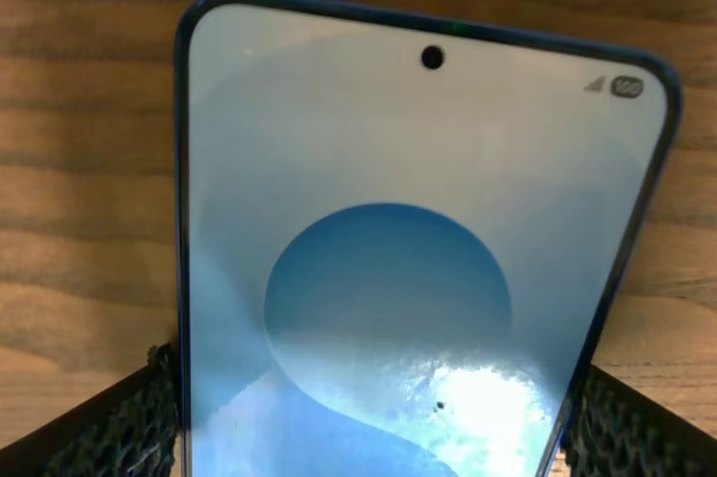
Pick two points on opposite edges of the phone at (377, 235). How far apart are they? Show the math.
Physical span ≈ 8.0 cm
Endpoints: (178, 235), (636, 235)
Span in pixels = 636 − 178 = 458 px
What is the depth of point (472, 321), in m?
0.082
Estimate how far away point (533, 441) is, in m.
0.093
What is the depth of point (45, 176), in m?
0.083
